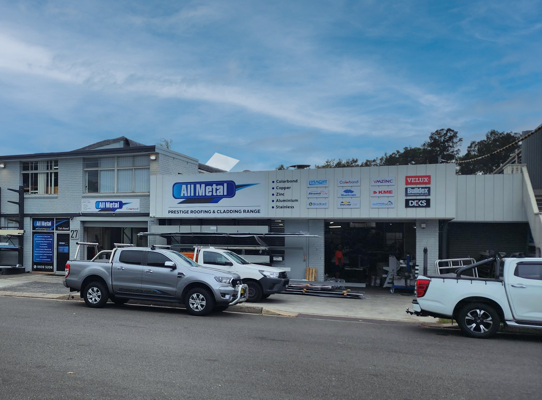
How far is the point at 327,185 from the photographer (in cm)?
1705

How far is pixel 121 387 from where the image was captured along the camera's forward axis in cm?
582

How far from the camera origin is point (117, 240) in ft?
72.4

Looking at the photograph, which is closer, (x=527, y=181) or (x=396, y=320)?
(x=396, y=320)

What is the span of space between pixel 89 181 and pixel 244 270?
11116 millimetres

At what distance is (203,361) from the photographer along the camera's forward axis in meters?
7.05

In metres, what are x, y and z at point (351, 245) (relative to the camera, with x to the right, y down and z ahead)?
(3.53, 2.00, 20.19)

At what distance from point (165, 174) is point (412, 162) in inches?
1370

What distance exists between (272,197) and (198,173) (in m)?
5.47

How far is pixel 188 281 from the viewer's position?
11547 millimetres

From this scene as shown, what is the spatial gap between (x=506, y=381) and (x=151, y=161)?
1660 cm

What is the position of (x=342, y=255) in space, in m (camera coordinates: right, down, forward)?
(3.01, 2.34, 19.36)

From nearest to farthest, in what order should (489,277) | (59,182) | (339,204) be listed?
(489,277) → (339,204) → (59,182)

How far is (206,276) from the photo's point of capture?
37.4 ft

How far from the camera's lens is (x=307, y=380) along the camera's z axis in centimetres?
623

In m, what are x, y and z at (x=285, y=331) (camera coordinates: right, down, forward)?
(0.31, 2.77, 9.70)

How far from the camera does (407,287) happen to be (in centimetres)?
1669

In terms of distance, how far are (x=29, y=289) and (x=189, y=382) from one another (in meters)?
12.7

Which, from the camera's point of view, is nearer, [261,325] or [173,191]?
[261,325]

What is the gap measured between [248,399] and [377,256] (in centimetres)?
1534

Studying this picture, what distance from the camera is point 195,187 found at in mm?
18906

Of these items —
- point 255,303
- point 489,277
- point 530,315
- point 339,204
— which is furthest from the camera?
point 339,204

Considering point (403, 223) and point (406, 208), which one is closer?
point (406, 208)
